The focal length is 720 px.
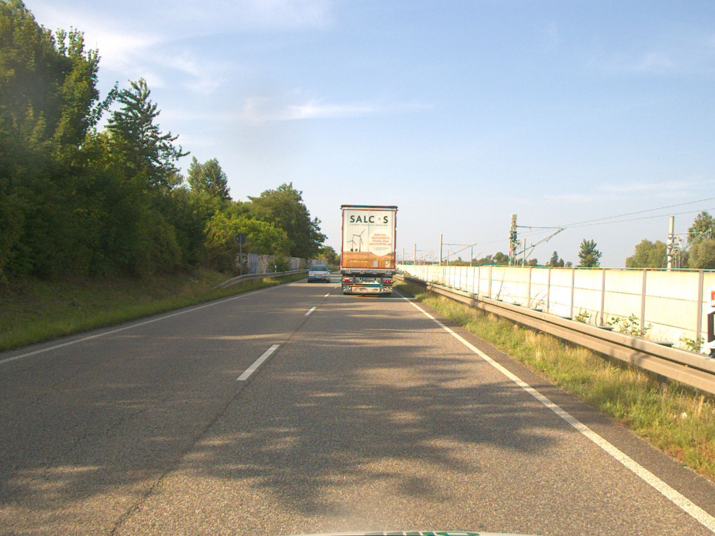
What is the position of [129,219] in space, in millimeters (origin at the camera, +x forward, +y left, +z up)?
(29081, 9053, 1863)

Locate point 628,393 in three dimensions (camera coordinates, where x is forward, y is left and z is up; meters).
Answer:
(8.05, -3.06, -1.35)

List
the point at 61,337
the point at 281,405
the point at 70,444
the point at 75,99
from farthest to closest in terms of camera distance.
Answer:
the point at 75,99
the point at 61,337
the point at 281,405
the point at 70,444

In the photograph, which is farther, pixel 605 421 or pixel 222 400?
pixel 222 400

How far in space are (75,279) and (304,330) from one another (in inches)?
549

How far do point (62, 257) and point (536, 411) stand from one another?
20.2 m

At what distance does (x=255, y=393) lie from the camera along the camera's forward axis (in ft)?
27.9

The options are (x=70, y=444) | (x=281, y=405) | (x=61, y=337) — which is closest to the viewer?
(x=70, y=444)

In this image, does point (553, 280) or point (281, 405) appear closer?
point (281, 405)

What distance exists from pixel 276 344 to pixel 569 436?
7.83 m

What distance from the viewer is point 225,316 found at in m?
20.6

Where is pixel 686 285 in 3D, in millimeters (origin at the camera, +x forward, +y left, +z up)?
(26067, -12083, -601)

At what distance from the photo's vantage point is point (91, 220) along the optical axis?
28044mm

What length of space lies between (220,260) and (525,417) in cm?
4719

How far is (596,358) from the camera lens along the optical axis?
34.1 feet

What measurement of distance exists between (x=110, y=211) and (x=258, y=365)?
20.0 meters

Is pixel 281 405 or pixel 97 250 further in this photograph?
pixel 97 250

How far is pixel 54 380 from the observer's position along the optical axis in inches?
367

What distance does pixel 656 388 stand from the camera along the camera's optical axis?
8.24 m

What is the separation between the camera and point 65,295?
23.5m

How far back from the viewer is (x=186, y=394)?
837cm

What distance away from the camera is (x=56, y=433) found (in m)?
6.54

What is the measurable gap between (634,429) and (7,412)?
244 inches
